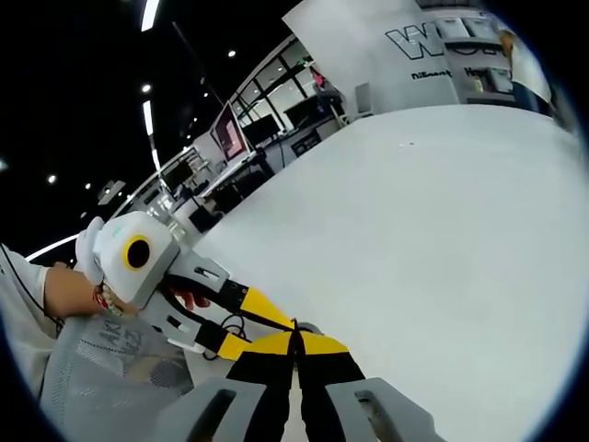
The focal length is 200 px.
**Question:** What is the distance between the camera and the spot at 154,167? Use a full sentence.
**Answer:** In this image, the depth of the spot at 154,167 is roughly 4025 mm.

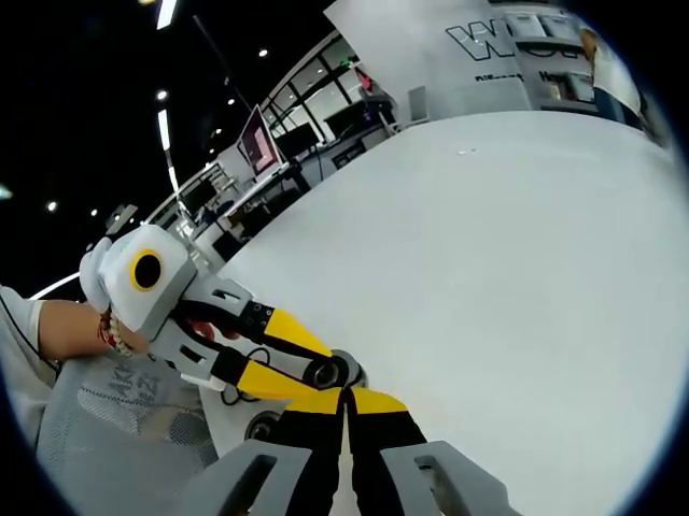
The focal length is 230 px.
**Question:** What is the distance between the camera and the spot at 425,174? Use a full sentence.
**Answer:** In this image, the depth of the spot at 425,174 is roughly 351 mm.

